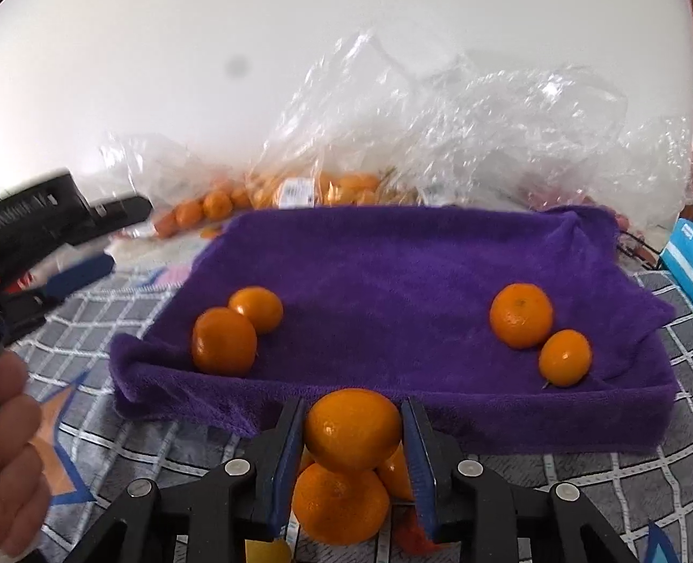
Query: What distance is there between the surface at column 627, row 337 and the surface at column 604, row 317? Tell me briefly.
Result: Roughly 3.4 cm.
Query: Find which of the surface at column 177, row 208 and the surface at column 627, row 337 lies farther from the camera. Tell me briefly.
Result: The surface at column 177, row 208 sits farther back.
Query: What's the distance from my viewpoint to the surface at column 145, row 300? Tell me briefly.
Result: 27.9 cm.
Query: what's the real distance the surface at column 336, row 234 to the surface at column 309, row 103
Tell me briefly.
Result: Looks like 17.6 cm.
Query: Which sits further from the lens, the surface at column 192, row 422 or the surface at column 309, row 103? Tell me briefly.
Result: The surface at column 309, row 103 is further.
Query: Is the surface at column 336, row 234 at a shallower depth than the surface at column 604, row 317?
Result: No.
Query: how far is it the surface at column 177, row 208 to the surface at column 145, row 300
Tell me briefly.
Result: 16.7 cm or so.
